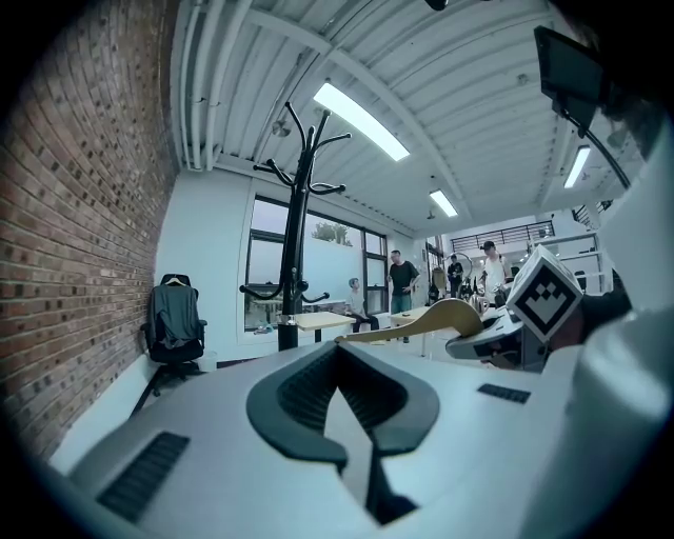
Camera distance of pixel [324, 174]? 247.1 centimeters.
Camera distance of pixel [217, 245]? 176.4 centimeters.
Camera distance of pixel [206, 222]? 168.1 centimeters.
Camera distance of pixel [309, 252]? 294.3 centimeters.
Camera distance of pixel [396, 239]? 431.0 centimeters.
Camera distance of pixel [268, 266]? 247.2 centimeters.
